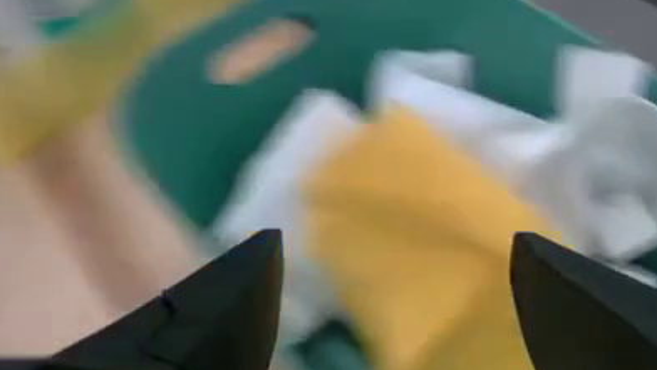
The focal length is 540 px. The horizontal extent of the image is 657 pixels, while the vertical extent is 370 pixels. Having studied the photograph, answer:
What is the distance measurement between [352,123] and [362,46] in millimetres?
113

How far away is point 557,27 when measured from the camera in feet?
0.790

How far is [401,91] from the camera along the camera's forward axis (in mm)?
261

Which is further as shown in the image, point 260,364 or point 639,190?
point 639,190

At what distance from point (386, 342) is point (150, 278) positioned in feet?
0.512

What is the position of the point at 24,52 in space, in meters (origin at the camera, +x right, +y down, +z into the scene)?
(-0.196, -0.085, 0.352)

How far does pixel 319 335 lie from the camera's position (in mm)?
287

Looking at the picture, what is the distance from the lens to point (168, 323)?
0.225 ft

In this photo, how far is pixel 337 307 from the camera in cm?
26.7

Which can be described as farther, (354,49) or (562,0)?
(562,0)

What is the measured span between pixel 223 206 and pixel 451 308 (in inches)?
5.51

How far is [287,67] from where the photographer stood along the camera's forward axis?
302mm

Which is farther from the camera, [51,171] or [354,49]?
[51,171]

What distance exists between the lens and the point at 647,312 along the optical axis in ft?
0.232

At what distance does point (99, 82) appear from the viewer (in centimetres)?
39.5

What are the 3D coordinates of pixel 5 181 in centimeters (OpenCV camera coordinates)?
(-21.9, -0.3, 37.5)

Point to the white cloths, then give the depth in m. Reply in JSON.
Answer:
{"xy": [614, 141], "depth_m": 0.225}

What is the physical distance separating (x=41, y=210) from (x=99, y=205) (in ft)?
0.127
